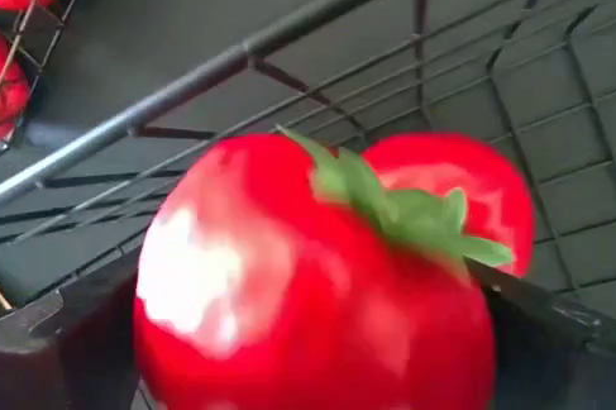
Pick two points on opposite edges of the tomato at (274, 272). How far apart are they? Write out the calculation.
Physical span ≈ 5.5 cm
Endpoints: (139, 272), (454, 272)
Span in the image = 454 - 139 = 315 px
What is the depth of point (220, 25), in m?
0.195
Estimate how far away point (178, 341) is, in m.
0.067
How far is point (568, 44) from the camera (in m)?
0.158
